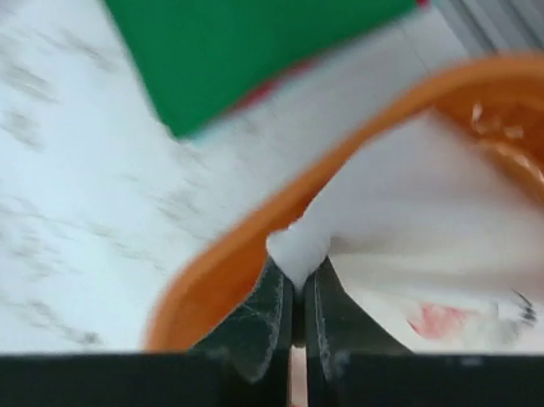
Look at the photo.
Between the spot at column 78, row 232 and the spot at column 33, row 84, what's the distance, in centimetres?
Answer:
14.5 cm.
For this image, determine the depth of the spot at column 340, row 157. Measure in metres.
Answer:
0.216 m.
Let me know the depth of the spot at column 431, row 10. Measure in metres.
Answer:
0.369 m.
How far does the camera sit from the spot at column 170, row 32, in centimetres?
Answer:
38.7 cm.
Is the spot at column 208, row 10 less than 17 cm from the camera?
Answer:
No.
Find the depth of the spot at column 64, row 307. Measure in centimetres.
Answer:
46.7 cm.
